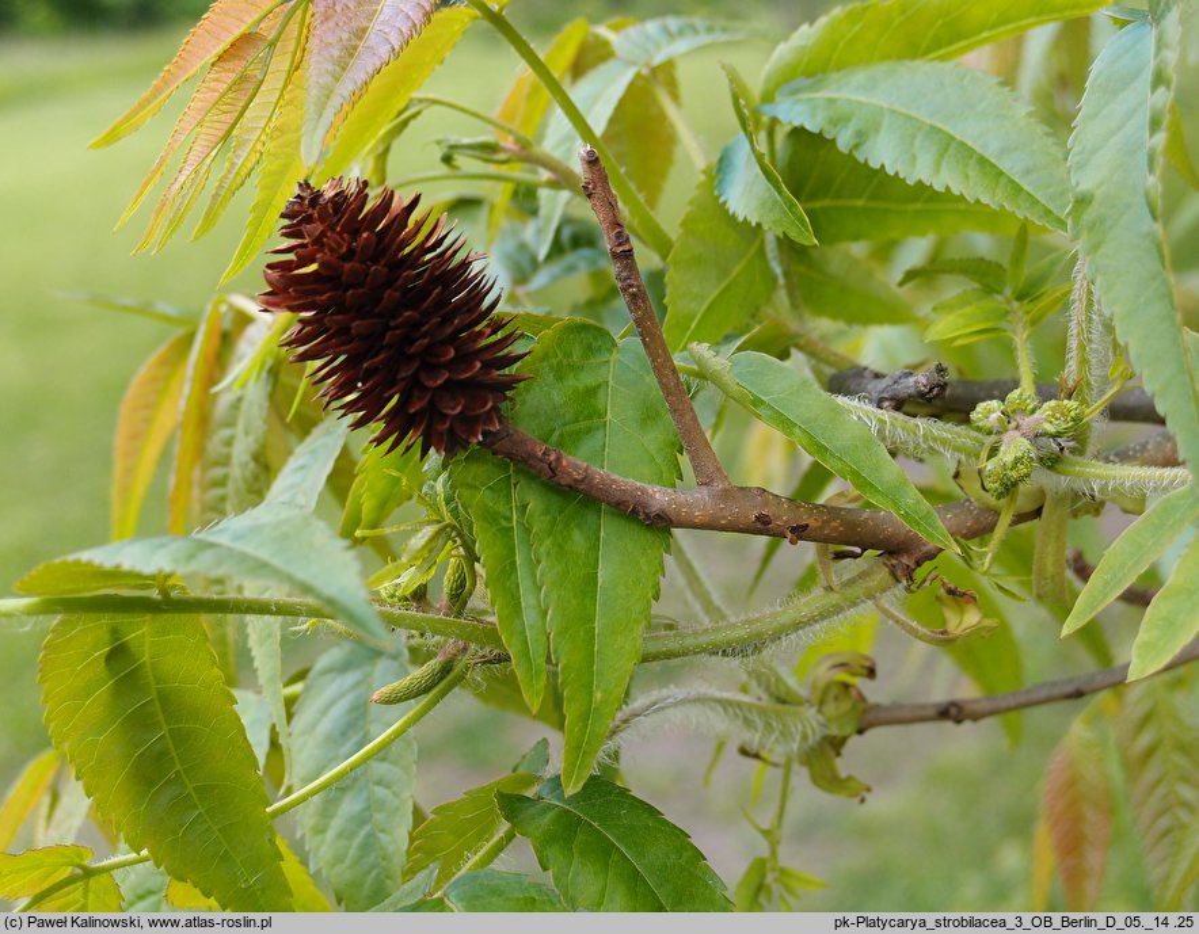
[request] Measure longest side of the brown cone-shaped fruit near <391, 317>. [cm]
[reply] 3.3 centimeters
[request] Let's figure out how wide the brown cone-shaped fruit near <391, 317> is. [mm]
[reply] 22 millimeters
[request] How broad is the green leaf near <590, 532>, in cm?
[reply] 1.4 centimeters
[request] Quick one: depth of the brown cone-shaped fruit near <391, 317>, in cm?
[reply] 18.6 centimeters
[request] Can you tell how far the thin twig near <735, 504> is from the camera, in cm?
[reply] 18.8 centimeters
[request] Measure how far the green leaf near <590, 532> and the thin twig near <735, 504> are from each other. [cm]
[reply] 1.6 centimeters
